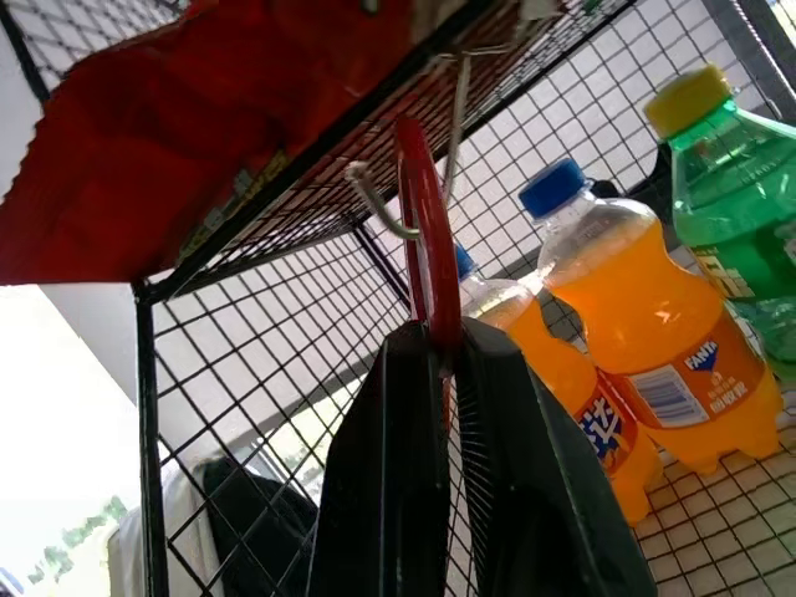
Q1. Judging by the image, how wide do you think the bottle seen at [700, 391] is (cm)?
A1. 5.5

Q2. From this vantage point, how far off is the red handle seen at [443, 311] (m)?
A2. 0.087

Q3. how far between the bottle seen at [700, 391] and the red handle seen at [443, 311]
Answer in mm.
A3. 170

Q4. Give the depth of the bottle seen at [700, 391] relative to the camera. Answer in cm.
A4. 20.4

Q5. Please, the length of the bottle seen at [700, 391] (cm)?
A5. 15.4

